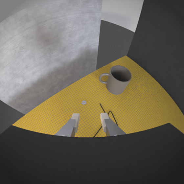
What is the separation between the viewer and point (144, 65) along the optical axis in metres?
0.456

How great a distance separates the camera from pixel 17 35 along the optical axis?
0.226m

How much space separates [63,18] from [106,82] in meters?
0.434

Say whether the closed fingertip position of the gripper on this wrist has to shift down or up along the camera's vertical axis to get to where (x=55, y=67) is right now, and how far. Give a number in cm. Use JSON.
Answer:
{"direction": "up", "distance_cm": 21.6}

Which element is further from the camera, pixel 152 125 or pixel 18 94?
pixel 18 94

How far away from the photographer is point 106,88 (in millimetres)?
358

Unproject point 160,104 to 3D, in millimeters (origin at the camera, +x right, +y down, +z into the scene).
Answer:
(349, 61, 326)

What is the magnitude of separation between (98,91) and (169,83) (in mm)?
446

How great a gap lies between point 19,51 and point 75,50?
396mm

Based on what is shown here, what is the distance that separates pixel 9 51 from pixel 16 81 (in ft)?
0.713

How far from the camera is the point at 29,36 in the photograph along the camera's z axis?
0.283 meters

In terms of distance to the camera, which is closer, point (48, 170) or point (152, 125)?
point (48, 170)

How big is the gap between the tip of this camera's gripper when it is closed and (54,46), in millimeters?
512

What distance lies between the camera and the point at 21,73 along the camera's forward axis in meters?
0.395

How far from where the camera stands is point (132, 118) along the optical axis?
0.294m

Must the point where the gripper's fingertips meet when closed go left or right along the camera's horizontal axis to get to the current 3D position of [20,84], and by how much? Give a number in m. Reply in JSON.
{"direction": "left", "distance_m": 0.495}

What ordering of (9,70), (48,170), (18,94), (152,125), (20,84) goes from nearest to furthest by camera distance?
(48,170) < (152,125) < (9,70) < (20,84) < (18,94)

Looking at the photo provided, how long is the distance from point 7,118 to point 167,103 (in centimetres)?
221.0

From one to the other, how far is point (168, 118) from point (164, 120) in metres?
0.035

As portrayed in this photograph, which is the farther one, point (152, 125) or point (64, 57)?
point (64, 57)

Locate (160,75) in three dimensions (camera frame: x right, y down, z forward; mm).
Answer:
(423, -105, 389)

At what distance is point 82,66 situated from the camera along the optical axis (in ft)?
2.482

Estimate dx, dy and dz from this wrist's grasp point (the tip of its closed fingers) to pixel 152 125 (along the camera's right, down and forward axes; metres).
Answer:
(0.266, 0.112, 0.164)

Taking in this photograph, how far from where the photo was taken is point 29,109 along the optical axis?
0.650 metres

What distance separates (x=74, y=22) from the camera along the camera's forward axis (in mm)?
384

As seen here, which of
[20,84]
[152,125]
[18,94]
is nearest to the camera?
[152,125]

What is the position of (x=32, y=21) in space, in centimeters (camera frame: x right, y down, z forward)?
(-29.5, -34.5, 23.0)
